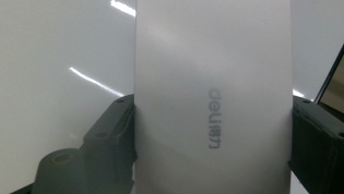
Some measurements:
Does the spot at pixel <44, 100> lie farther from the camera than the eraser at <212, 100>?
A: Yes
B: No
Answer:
A: Yes
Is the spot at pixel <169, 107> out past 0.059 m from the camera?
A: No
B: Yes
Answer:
B: Yes
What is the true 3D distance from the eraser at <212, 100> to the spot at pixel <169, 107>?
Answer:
0.015 m
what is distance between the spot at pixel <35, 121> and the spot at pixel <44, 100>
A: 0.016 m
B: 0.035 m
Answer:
A: 0.016 m
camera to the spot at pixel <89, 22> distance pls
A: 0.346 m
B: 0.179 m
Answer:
B: 0.179 m
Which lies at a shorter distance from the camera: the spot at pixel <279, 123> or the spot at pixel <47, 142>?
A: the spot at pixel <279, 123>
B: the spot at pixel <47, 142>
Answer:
A: the spot at pixel <279, 123>
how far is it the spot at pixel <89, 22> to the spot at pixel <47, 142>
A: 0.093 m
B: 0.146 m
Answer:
A: 0.093 m
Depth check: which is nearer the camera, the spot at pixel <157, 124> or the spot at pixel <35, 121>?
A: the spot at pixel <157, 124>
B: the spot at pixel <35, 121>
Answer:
A: the spot at pixel <157, 124>
